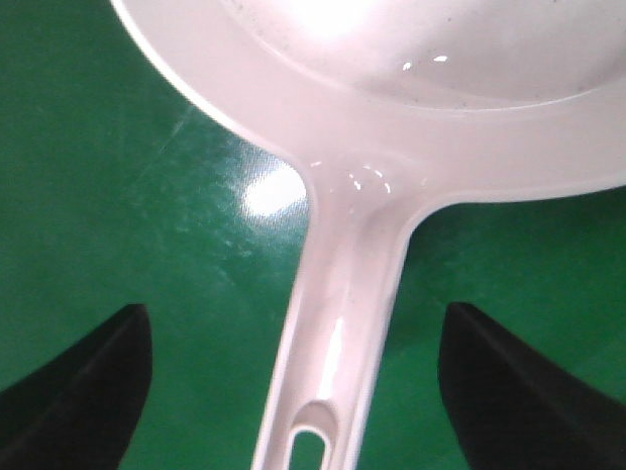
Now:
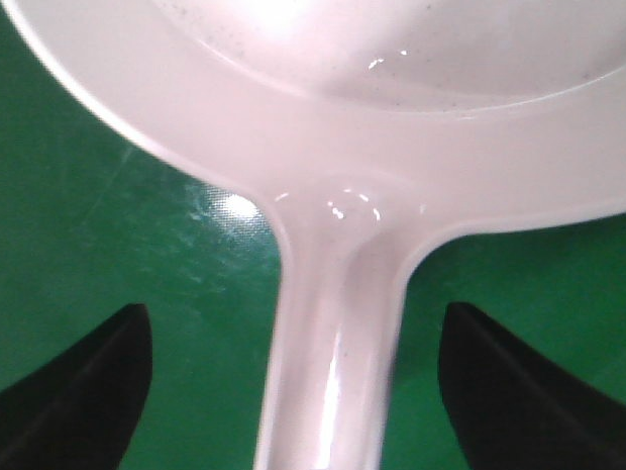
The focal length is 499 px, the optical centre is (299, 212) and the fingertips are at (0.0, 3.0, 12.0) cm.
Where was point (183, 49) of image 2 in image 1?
[237, 38]
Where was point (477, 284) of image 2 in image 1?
[473, 265]
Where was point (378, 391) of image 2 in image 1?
[376, 330]
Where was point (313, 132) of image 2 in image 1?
[343, 117]
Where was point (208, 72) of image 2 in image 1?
[257, 59]
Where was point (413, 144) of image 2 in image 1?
[426, 133]
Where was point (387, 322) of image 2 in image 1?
[389, 273]
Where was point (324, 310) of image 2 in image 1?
[338, 264]
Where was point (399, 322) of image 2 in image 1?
[399, 274]
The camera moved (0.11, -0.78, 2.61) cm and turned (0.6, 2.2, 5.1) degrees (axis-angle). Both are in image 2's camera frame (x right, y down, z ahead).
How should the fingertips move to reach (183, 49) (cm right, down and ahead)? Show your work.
Match in image 1: (237, 38)
Lens distortion: small
Without the rotation = (237, 38) rotated by (-0.6, -2.2, -5.1) degrees = (203, 50)
Parallax in x = 203 - 183 = 20 px
Pixels from centre = 203 - 299 = -96 px
Depth = (focal length · move right - pixels from centre · move ahead) / parallax = (499 · 0.11 - (-96) · 2.61) / 20 = (54.89 - (-250.56)) / 20 = 305.45 / 20 = 15.3 cm
Right of the camera = (x - centre x) · depth / focal length = (183 - 299) · 15.3 / 499 = -3.6 cm
Down from the camera = (y - centre y) · depth / focal length = (49 - 212) · 15.3 / 499 = -5.0 cm
From the fingertips = (right, down, depth) - fingertips = (-3.6, -5.0, 15.3) - (0.0, 3.0, 12.0) = (-3.6, -8.0, 3.3) cm
If I closed now, would that point be between the fingertips? no
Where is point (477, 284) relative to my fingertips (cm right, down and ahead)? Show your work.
Match in image 1: (473, 265)
Lens distortion: small
Without the rotation = (473, 265) rotated by (-0.6, -2.2, -5.1) degrees = (456, 255)
Parallax in y = 255 - 284 = -29 px
Pixels from centre = 255 - 212 = 43 px
Depth = (focal length · move down - pixels from centre · move ahead) / parallax = (499 · (-0.78) - 43 · 2.61) / (-29) = (-389.22 - 112.23) / (-29) = -501.45 / (-29) = 17.3 cm
Right of the camera = (x - centre x) · depth / focal length = (477 - 299) · 17.3 / 499 = 6.2 cm
Down from the camera = (y - centre y) · depth / focal length = (284 - 212) · 17.3 / 499 = 2.5 cm
From the fingertips = (right, down, depth) - fingertips = (6.2, 2.5, 17.3) - (0.0, 3.0, 12.0) = (6.2, -0.5, 5.3) cm
If I closed now, would that point be between the fingertips? no
